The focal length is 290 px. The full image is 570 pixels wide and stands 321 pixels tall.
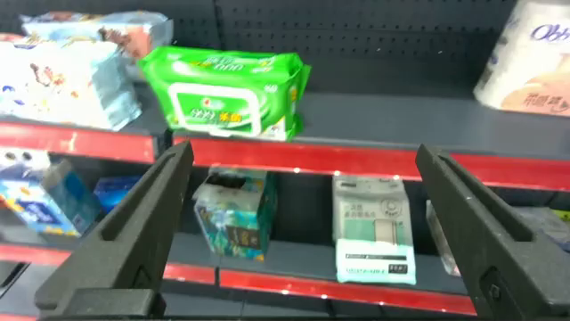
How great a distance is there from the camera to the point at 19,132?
45.4 centimetres

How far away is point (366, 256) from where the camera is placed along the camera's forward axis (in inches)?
25.97

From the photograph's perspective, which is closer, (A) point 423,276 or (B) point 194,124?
(B) point 194,124

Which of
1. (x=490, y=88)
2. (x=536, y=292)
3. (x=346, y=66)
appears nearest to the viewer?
(x=536, y=292)

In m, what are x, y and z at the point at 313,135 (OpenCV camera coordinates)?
(0.043, -0.042, 0.408)

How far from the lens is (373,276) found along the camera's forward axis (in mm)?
643

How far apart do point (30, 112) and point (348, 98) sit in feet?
1.632

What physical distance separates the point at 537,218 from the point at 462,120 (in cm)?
50.9

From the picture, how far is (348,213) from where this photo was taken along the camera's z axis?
682mm

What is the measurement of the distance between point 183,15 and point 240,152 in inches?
15.46

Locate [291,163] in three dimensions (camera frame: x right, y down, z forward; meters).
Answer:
(0.012, -0.002, 0.416)

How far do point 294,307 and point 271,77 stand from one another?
2.284 ft

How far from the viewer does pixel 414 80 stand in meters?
0.532

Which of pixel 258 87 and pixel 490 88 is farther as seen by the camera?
pixel 490 88

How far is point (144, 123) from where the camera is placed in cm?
44.5

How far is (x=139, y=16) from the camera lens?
52.5 cm

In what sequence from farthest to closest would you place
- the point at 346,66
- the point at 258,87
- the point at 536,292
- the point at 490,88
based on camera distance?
1. the point at 346,66
2. the point at 490,88
3. the point at 258,87
4. the point at 536,292

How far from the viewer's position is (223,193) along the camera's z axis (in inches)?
24.93

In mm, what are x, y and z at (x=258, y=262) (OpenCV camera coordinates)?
(-60, 238, 716)

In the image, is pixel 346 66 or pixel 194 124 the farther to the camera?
pixel 346 66

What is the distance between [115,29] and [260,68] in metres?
0.303

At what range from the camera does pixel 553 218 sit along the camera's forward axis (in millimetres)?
722

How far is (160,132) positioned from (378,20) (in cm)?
46.9
